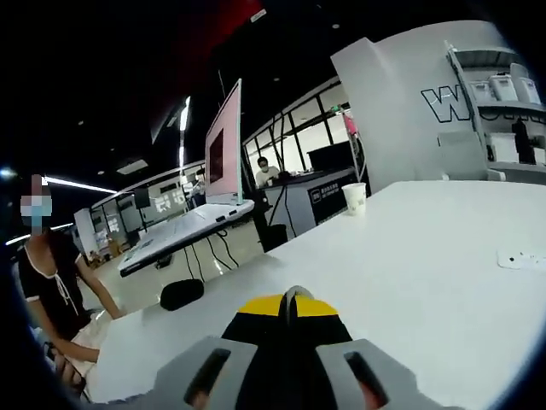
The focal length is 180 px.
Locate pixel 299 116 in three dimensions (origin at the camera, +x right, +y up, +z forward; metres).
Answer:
(0.398, 2.317, 3.827)

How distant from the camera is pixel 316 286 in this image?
24.5cm

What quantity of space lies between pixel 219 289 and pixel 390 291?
27.9 centimetres

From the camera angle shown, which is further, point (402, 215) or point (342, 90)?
point (342, 90)

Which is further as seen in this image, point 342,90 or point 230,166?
point 342,90

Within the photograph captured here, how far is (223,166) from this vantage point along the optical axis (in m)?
0.365

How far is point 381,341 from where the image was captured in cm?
12.2

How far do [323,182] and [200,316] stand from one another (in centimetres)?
202.2

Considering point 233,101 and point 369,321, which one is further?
point 233,101

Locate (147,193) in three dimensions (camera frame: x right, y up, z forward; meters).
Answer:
(-2.568, 0.390, 2.677)

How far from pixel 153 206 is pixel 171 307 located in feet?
21.622

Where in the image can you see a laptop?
(209, 184)

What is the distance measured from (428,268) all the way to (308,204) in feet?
5.903

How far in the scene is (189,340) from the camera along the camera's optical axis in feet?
0.575

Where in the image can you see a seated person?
[51,290]

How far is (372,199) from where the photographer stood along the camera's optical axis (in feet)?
1.931

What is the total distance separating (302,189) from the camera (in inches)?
76.83

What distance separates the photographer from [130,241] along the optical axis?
491.4cm

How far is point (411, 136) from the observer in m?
1.642

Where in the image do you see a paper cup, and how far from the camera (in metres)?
[354,197], 0.468 metres
